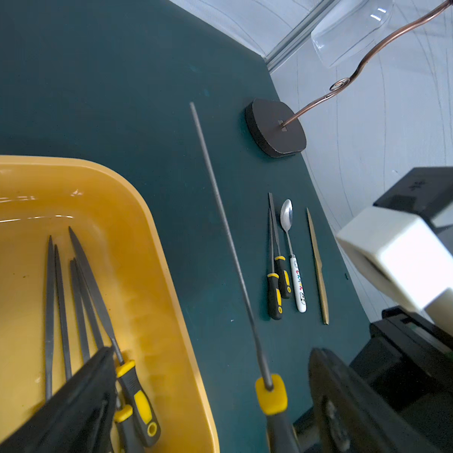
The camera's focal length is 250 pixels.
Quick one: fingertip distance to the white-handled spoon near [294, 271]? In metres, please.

0.347 metres.

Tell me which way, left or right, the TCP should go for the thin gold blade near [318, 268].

Right.

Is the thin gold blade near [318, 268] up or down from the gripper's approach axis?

Down.

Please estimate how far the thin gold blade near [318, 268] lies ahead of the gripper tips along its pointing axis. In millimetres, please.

330 millimetres.

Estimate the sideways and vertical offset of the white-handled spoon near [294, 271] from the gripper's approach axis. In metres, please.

Right 0.127 metres / down 0.171 metres.

